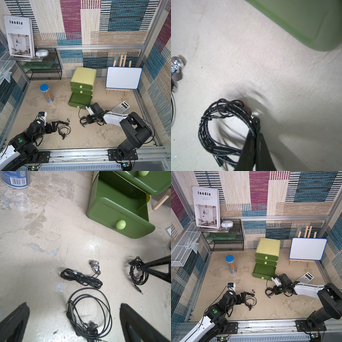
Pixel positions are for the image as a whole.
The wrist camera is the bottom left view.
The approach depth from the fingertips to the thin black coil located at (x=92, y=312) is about 7 cm.
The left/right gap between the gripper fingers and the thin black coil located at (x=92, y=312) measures 4 cm to the right.
